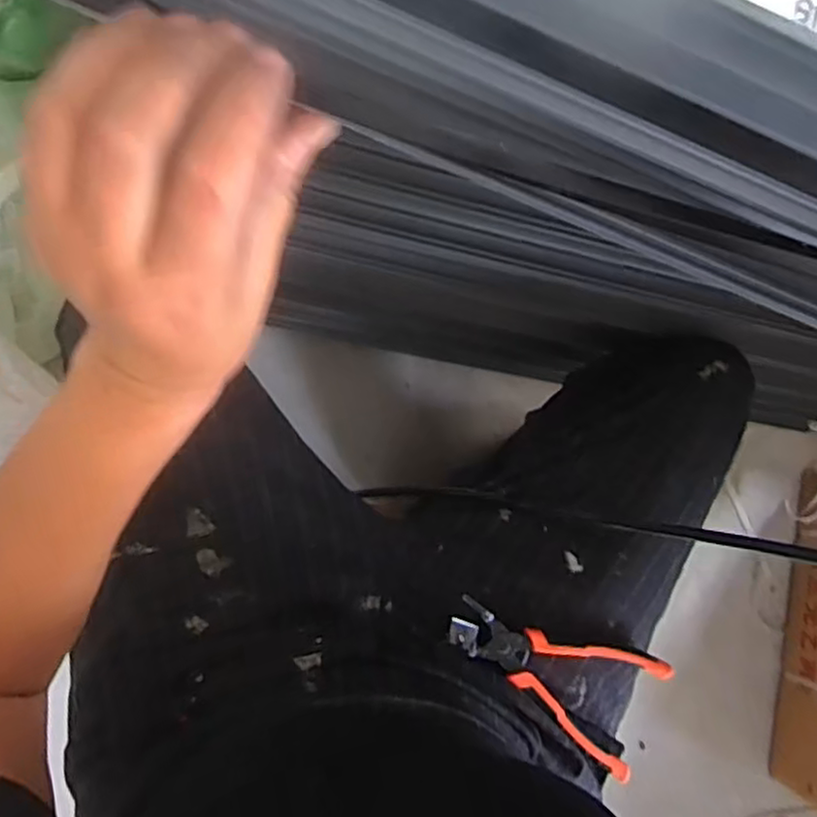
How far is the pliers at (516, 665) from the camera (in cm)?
53.2
